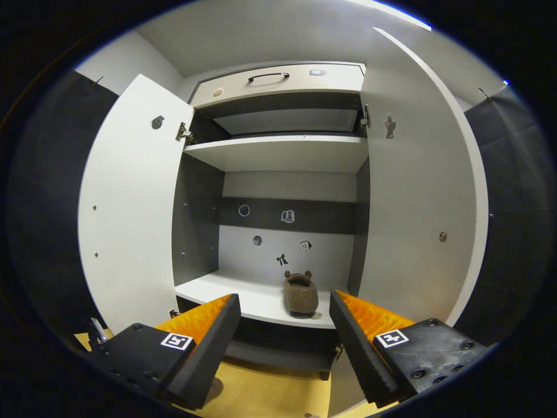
- Compute the depth of the shelf located at (252, 299) in camera coordinates. Roughly is fine.
- 0.45 m
- how far is point (206, 132) from the dark handle located at (268, 76) in real life
Roughly is fine.
- 0.29 m
- Give the depth of point (264, 289) relative to the camera. Roughly is fine.
- 0.53 m
- How much deeper does point (206, 132) sit in the image than the dark handle located at (268, 76)? Roughly is fine.
- 0.14 m
- depth of point (172, 148)
Roughly is fine.
- 0.40 m
